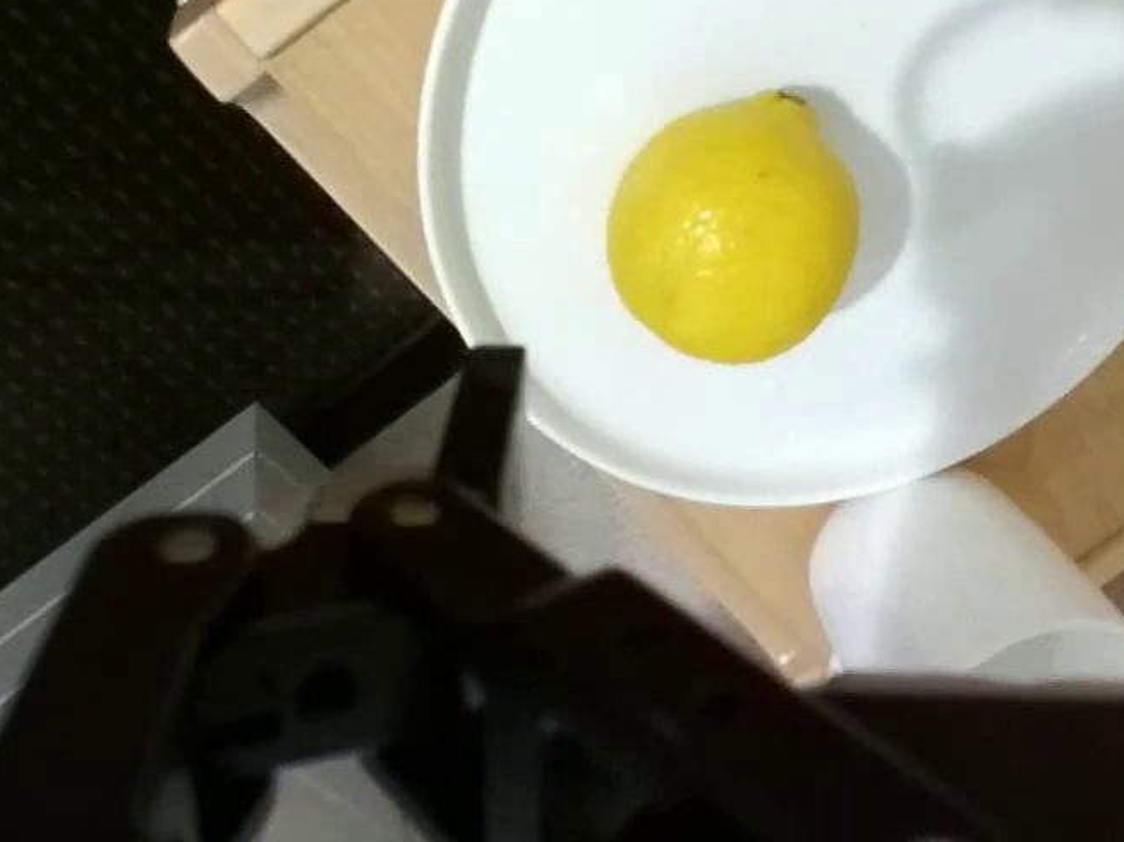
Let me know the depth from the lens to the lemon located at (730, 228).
approx. 32.3 cm

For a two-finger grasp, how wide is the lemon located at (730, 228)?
approx. 7.0 cm

